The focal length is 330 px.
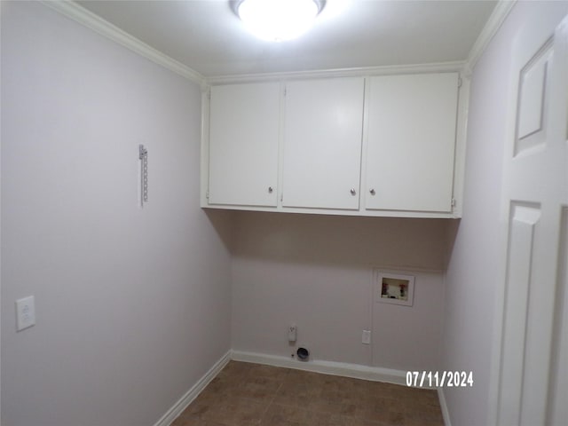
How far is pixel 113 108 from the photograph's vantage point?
157cm

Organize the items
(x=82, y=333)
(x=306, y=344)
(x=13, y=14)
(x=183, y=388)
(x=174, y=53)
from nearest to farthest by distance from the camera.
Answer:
(x=13, y=14)
(x=82, y=333)
(x=174, y=53)
(x=183, y=388)
(x=306, y=344)

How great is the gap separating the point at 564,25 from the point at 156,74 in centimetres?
182

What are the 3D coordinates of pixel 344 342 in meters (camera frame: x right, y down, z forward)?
(0.49, 1.05, 2.66)

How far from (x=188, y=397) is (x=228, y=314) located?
73 cm

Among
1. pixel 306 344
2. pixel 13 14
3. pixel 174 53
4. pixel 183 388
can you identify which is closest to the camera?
pixel 13 14

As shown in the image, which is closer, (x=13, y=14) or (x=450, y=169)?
(x=13, y=14)

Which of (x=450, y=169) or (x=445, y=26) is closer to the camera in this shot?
(x=445, y=26)

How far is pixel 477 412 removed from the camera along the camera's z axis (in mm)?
1446

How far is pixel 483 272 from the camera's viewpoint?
1438 millimetres

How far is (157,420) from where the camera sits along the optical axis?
1969mm

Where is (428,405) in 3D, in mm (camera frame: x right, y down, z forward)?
(1007, 1341, 2285)

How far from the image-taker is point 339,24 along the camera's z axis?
147 cm

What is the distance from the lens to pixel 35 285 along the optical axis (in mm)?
1248

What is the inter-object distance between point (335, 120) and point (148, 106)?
111cm

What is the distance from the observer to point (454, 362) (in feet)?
6.38

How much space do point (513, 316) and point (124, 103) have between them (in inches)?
69.9

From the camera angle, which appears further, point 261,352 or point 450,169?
point 261,352

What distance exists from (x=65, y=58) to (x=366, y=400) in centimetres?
265

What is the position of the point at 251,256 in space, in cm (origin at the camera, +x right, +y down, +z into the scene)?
(-28, 38, 285)

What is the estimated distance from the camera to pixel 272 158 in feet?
7.29

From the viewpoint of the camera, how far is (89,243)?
1468 mm

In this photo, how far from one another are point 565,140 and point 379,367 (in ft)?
8.10
